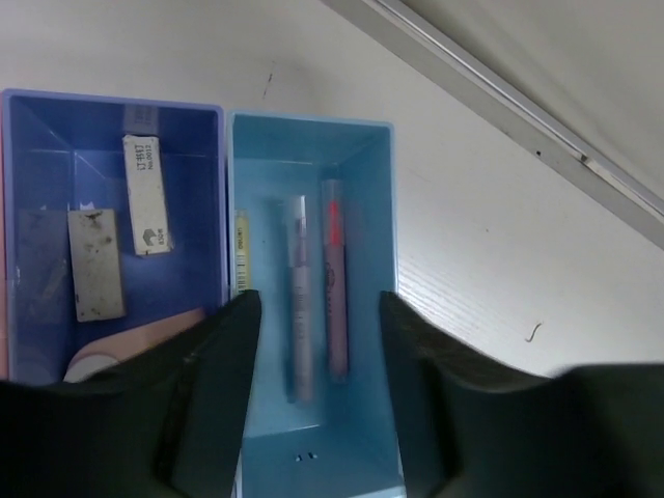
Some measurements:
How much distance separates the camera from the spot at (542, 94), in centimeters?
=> ~31.0 cm
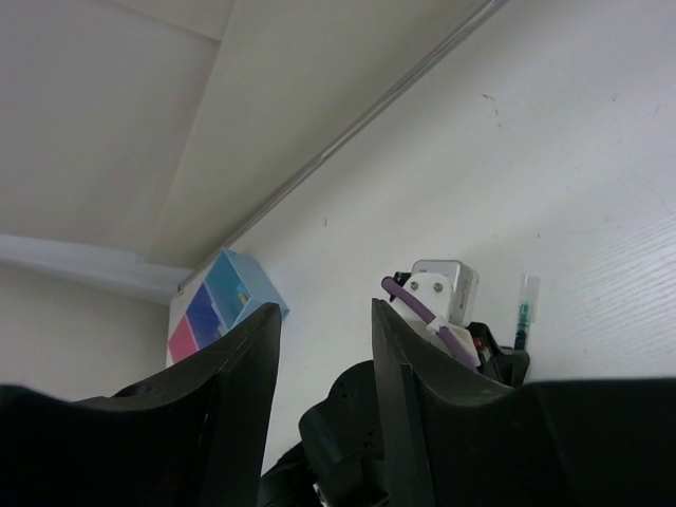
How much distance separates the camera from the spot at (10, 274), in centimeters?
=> ~87.4 cm
